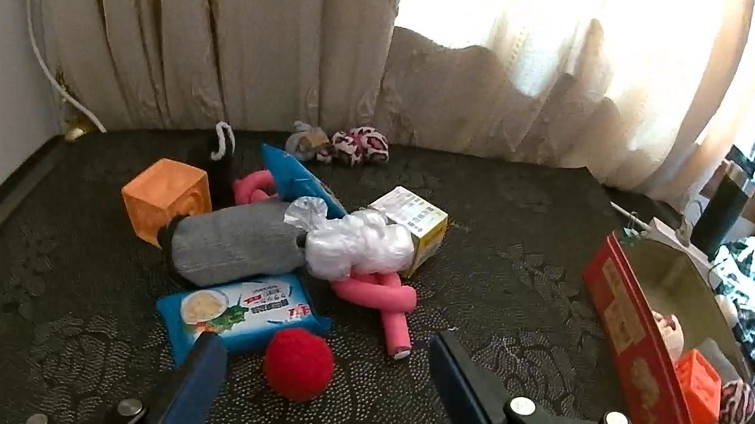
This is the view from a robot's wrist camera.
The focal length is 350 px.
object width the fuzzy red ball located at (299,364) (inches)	1.6
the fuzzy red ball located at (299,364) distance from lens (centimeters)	17.7
